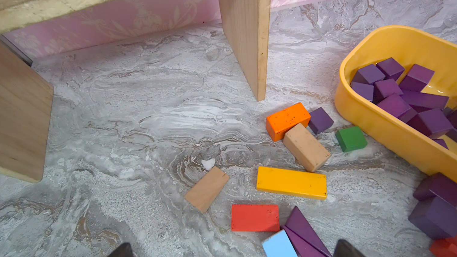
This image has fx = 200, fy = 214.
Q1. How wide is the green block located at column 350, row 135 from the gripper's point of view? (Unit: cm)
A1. Close to 3.5 cm.

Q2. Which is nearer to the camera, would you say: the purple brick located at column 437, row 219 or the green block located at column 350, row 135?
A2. The purple brick sits closer.

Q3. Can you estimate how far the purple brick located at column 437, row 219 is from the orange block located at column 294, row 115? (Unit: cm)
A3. Somewhere around 19.2 cm.

